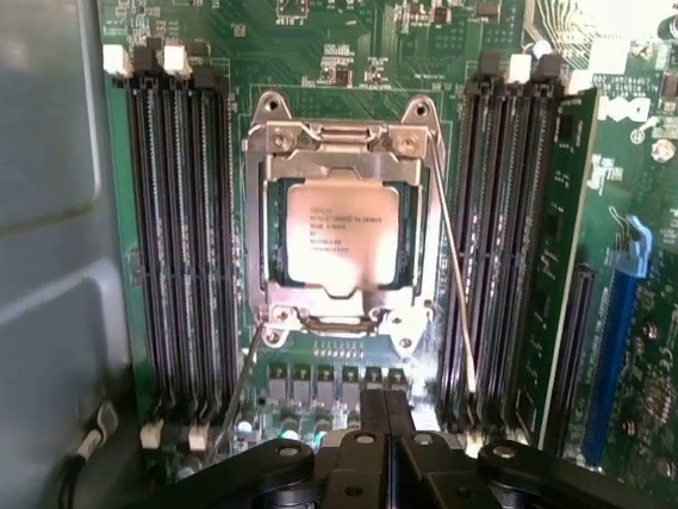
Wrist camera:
Measured from the camera, the cpu located at (340, 234) is 0.180 m away.
Measured in 3D, the distance from the surface at (103, 111) to the surface at (577, 89) is 0.169 m.
The 3D distance between the cpu located at (340, 234) and the surface at (169, 366) comes to 0.097 m.
For the surface at (43, 309) versus the surface at (103, 111), closer to the camera is the surface at (43, 309).
Looking through the camera, the surface at (169, 366) is about 0.205 m away.
Measured from the camera, the surface at (378, 33) is 0.169 m away.
